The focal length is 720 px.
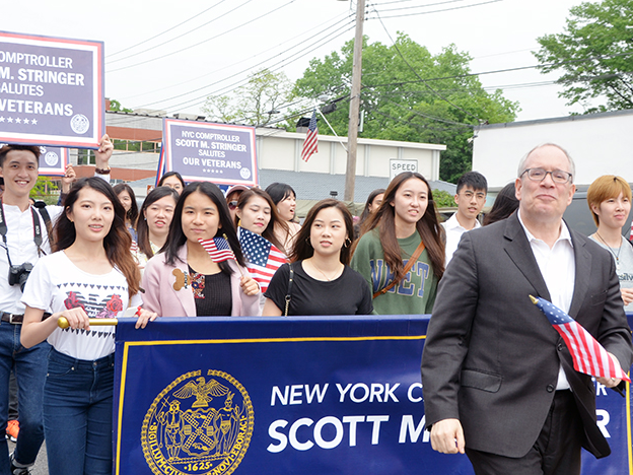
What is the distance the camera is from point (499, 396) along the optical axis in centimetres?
261

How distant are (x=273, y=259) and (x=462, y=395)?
2204 millimetres

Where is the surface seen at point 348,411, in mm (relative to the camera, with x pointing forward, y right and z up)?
(3594, 161, -874)

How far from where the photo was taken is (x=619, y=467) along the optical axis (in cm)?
392

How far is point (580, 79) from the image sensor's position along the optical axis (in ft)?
127

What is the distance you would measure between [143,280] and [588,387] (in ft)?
7.29

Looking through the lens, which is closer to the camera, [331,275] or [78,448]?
[78,448]

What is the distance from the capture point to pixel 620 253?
4.69m

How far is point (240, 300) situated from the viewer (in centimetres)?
381

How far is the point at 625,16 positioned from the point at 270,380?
39.7 metres

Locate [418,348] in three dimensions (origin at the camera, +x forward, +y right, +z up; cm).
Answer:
(377, 54, -59)

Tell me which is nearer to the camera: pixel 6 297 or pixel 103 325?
pixel 103 325

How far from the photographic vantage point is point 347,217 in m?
4.14

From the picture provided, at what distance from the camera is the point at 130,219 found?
662 centimetres

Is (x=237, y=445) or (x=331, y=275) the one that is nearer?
(x=237, y=445)

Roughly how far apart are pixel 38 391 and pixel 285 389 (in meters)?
1.54

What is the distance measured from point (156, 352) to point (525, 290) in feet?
5.46

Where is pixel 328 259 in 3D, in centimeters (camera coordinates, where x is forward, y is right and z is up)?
(401, 7, -12)

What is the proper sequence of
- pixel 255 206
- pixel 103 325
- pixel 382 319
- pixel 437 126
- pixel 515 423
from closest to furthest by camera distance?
pixel 515 423, pixel 103 325, pixel 382 319, pixel 255 206, pixel 437 126

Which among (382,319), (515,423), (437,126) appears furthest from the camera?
(437,126)

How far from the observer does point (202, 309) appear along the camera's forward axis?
145 inches

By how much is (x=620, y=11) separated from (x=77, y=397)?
40.6 metres

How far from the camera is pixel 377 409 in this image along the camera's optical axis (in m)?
3.65
